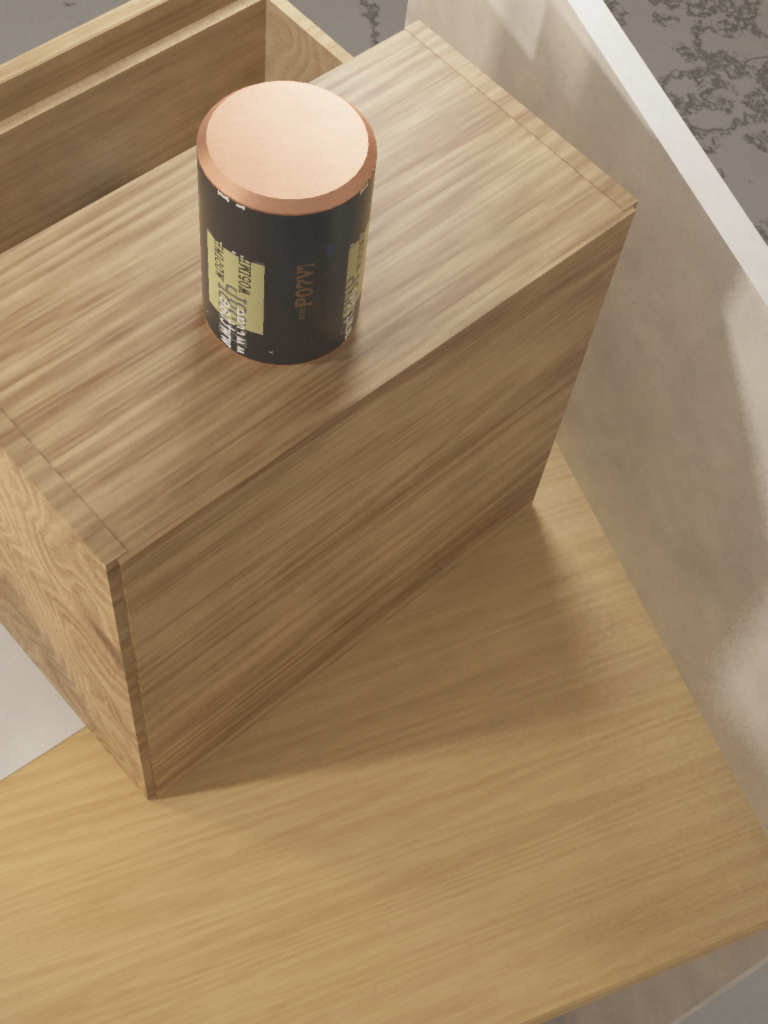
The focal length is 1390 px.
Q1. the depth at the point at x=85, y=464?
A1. approx. 60.7 cm

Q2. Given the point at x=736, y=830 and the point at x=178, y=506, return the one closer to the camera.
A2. the point at x=178, y=506

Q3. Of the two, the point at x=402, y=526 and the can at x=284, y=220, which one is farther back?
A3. the point at x=402, y=526

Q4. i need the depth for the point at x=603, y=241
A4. approx. 71.1 cm

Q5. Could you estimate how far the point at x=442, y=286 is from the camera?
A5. approx. 67.5 cm

